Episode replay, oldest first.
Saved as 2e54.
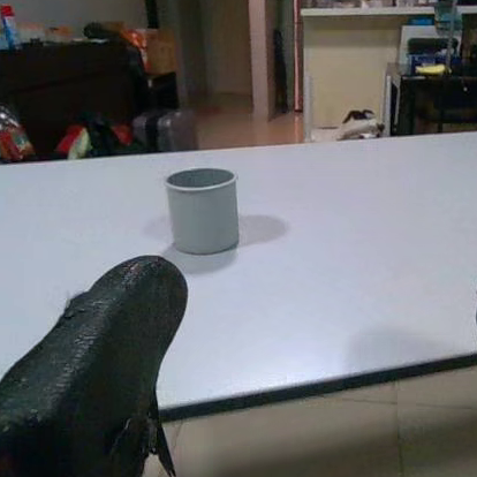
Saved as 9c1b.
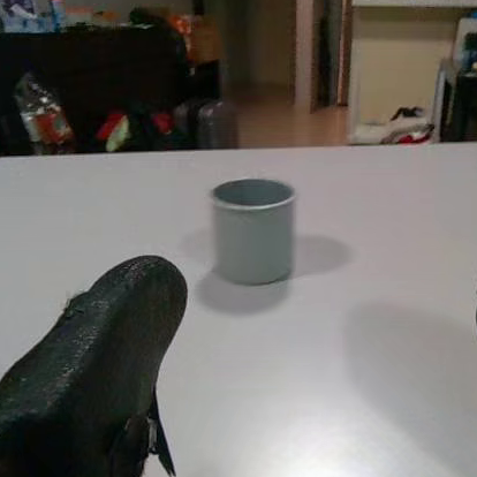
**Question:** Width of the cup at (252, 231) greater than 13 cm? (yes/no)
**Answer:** No.

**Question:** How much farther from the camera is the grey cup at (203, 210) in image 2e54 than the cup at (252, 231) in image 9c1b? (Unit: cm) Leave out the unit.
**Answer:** 8.5

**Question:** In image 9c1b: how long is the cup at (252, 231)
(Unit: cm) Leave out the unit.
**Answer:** 10.0

